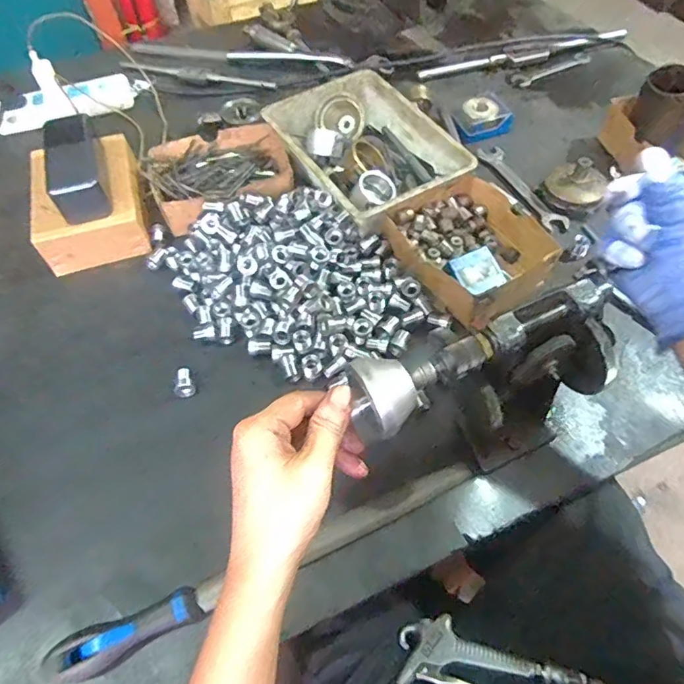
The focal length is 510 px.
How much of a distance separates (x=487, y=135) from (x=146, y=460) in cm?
61.0

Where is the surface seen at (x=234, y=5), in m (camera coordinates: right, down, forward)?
(-0.416, -1.300, 1.973)

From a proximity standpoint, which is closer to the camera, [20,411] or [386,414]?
[386,414]

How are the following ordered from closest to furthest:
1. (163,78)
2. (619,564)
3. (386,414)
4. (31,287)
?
(386,414) < (619,564) < (31,287) < (163,78)

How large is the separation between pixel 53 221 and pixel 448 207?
0.462 m

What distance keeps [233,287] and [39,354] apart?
226mm

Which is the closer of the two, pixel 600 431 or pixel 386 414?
pixel 386 414

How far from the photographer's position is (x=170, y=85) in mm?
835

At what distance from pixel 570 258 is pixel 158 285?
0.495 m

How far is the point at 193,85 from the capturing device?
0.835 metres

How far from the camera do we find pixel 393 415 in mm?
306

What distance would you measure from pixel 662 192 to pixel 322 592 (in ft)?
1.296

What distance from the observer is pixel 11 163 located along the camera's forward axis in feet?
2.466

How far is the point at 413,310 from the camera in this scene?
1.826 feet

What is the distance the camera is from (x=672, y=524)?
1.033 m

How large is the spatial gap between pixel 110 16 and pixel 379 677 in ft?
7.784

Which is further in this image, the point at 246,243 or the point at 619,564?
the point at 246,243

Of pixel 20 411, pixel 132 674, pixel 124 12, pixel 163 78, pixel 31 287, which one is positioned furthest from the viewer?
pixel 124 12

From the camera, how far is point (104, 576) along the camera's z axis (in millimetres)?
426

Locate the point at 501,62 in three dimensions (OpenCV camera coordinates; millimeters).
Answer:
(263, -460, 839)

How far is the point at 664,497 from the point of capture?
3.438ft

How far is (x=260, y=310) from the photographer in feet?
1.832

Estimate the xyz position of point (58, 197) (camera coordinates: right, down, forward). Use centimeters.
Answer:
(-30.7, -15.7, 55.4)
